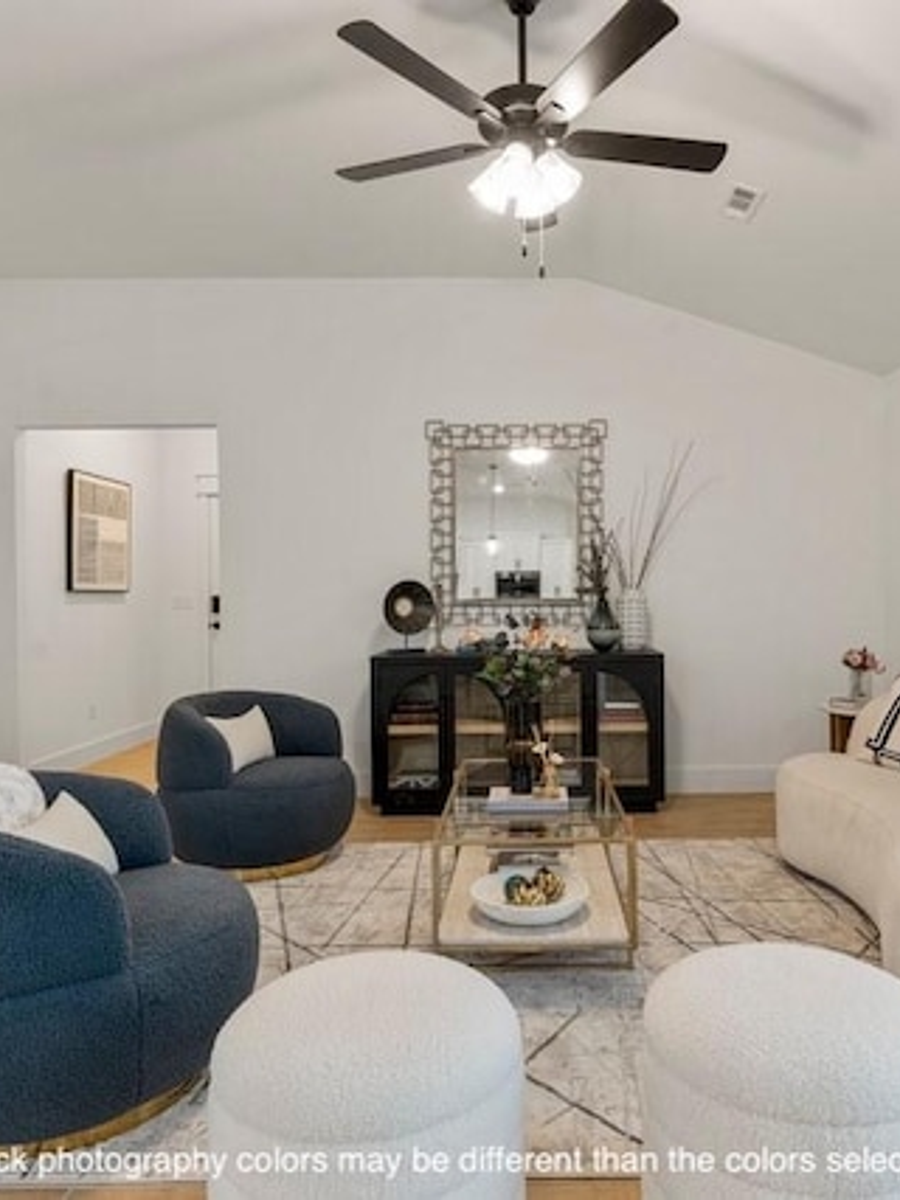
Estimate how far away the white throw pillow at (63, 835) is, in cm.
214.2
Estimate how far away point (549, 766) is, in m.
3.05
